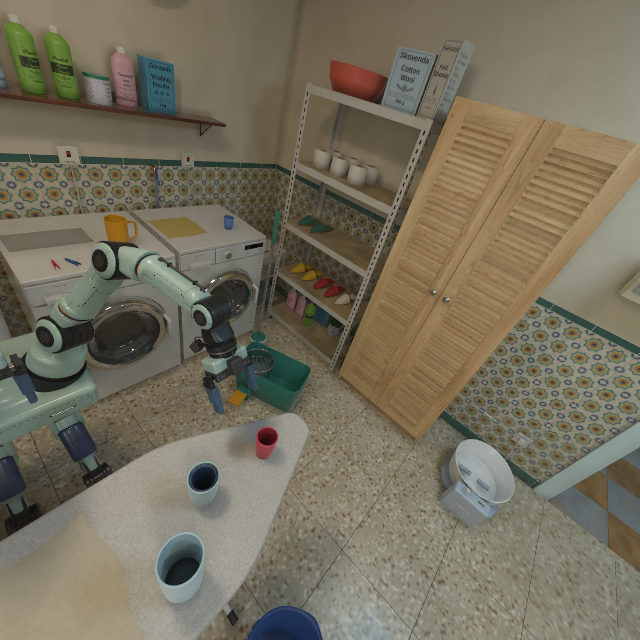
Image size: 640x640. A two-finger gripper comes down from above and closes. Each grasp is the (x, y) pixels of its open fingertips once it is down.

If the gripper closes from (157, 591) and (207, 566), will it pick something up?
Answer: Yes

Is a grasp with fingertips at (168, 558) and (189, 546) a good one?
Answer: No

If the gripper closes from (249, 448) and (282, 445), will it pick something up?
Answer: Yes

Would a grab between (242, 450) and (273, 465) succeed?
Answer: No

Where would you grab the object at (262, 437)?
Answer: [[251, 439], [279, 445]]

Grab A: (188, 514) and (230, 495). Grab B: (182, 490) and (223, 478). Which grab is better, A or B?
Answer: B

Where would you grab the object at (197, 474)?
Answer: [[181, 486], [223, 479]]

